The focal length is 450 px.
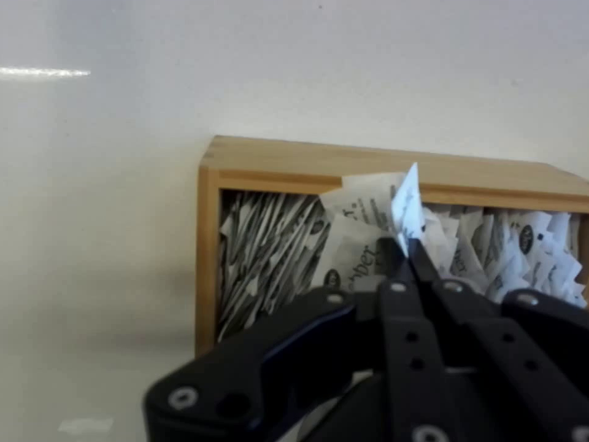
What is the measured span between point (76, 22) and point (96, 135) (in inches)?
1.93

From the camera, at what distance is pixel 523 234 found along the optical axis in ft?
0.63

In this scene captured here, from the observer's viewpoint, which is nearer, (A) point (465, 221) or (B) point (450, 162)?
(A) point (465, 221)

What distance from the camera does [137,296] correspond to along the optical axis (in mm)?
248

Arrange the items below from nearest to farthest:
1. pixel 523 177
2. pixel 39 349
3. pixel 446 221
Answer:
pixel 446 221
pixel 523 177
pixel 39 349

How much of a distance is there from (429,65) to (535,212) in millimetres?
86

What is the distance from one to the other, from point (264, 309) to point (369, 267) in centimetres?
5.1

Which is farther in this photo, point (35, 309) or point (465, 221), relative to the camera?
point (35, 309)

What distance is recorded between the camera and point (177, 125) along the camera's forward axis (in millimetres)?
218

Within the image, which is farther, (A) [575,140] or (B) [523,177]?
(A) [575,140]

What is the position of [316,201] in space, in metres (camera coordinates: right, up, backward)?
(0.009, 0.008, -0.181)

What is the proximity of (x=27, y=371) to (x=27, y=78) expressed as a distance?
6.32 inches

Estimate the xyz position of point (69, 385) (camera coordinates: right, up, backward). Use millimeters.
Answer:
(-129, -95, -265)

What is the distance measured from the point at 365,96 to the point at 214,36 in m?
0.08

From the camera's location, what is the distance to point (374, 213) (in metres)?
0.17

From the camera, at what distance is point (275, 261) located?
0.613 feet

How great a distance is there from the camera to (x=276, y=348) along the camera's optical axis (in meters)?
0.10

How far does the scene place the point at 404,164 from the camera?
0.650 feet

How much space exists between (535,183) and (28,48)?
0.753 ft

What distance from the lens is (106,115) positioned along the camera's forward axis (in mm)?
214

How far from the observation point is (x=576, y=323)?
106 millimetres

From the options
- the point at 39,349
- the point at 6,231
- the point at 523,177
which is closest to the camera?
the point at 523,177

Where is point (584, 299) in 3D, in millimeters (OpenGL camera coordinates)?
(131, -36, -198)
